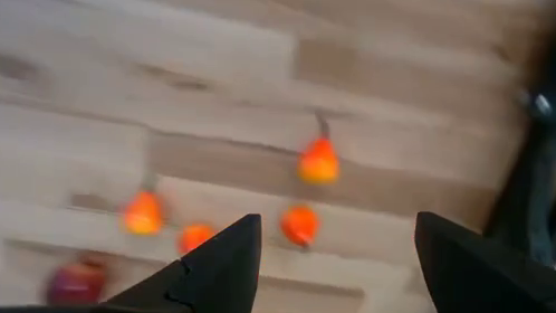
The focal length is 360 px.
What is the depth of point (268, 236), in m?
0.33
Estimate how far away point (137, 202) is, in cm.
29.5
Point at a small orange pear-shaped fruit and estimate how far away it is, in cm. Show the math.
Pixel: (143, 211)
Edges: (142, 190), (142, 234)
Size in pixels = 234 - 190 = 44 px
Real size ~ 3.6 cm
Depth = focal length * real size / size in pixels = 360 * 3.6 / 44 = 29.5 cm
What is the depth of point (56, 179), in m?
0.30
